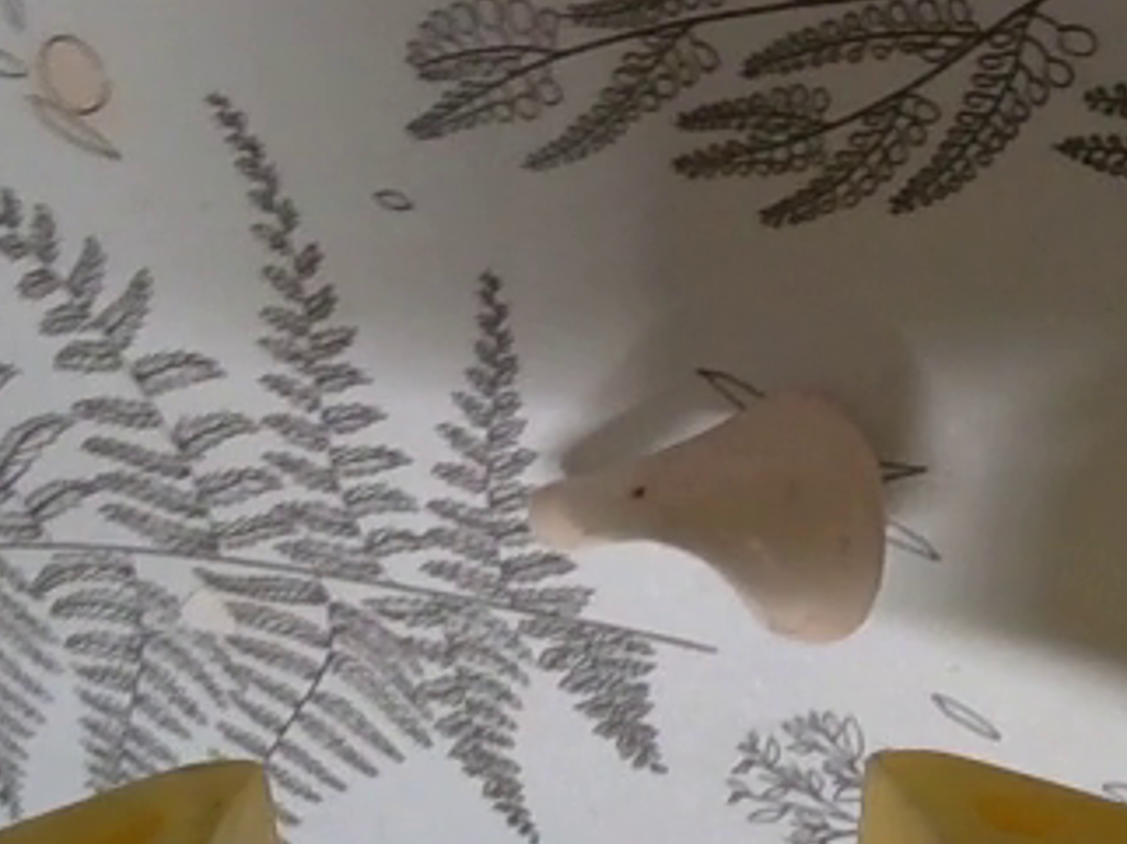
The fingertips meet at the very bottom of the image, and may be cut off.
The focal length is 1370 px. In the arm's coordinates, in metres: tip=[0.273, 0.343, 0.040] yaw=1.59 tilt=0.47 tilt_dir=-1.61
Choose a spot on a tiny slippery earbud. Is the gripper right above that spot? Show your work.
Tiny slippery earbud: pixel (771, 492)
Spot straight below the gripper: (711, 602)
Error right in the picture ≈ 0.006 m
Error up in the picture ≈ 0.016 m
Picture right, in the arm's axes = (cos(yaw), sin(yaw)) = (cos(1.59), sin(1.59)) = (-0.019, 1.000)
Picture up, in the arm's axes = (-sin(yaw), cos(yaw)) = (-1.000, -0.019)
Move = error right × picture right + error up × picture up = 0.006 × (-0.019, 1.000) + 0.016 × (-1.000, -0.019) = (-0.016, 0.006) m
Goal = tip + move = (0.273, 0.343) + (-0.016, 0.006) = (0.257, 0.349) m
Distance to move = √((-0.016)² + 0.006²) = 0.017 m
Lined up (within 0.02 m)? 0.017 < 0.02, so yes
